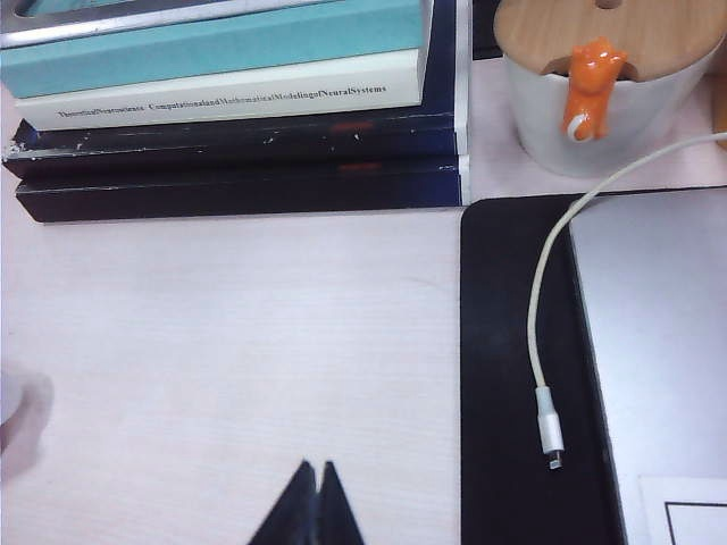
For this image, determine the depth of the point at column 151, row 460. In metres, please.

0.255 metres

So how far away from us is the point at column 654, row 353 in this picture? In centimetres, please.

21.6 centimetres

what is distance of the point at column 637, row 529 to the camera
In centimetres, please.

18.2 centimetres

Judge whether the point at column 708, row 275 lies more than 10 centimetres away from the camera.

Yes

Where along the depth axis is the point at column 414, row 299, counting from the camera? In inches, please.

11.0 inches

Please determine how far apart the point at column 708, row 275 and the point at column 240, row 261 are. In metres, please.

0.245 metres

